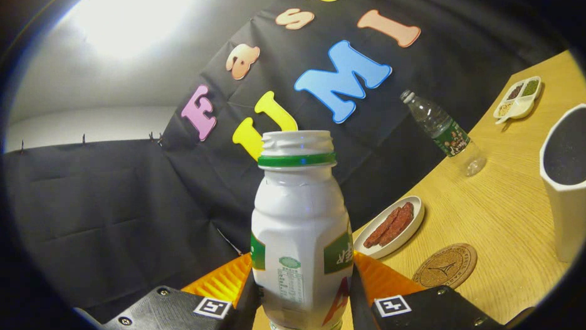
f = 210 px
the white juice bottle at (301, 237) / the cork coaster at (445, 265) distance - 0.22 metres.
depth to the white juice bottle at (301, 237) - 0.08 metres.
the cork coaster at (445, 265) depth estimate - 0.16 metres.
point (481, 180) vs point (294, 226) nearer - Point (294, 226).
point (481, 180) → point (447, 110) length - 0.52 metres.
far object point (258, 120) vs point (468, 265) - Point (258, 120).
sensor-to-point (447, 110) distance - 0.59 metres.
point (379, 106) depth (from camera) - 0.69 metres.
